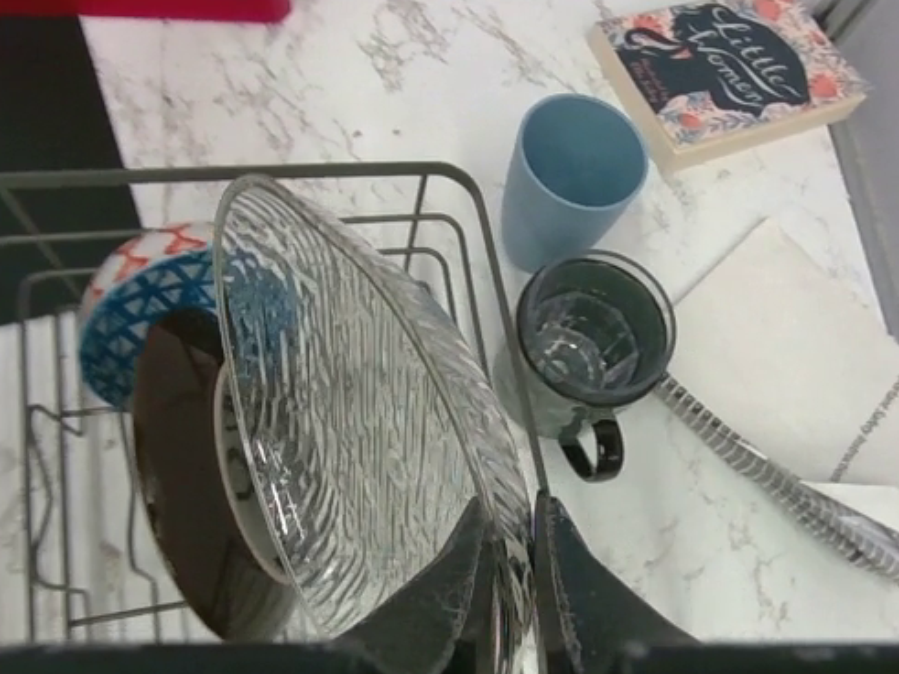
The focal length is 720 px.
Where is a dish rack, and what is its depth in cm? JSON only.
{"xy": [66, 568], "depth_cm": 37.4}
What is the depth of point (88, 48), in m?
0.463
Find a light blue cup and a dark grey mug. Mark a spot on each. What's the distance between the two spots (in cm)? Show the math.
Light blue cup: pixel (579, 154), depth ~ 44.4 cm
Dark grey mug: pixel (595, 319), depth ~ 43.6 cm
Difference in the image plane ~ 10.4 cm
Depth difference = 44.4 - 43.6 = 0.8 cm
Distance = sqrt(difference in the image plane**2 + depth difference**2) = sqrt(10.4**2 + 0.8**2) = 10.4 cm
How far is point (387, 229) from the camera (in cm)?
47.7
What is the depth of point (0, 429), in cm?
38.7
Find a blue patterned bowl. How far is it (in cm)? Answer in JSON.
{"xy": [156, 275], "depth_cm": 30.0}
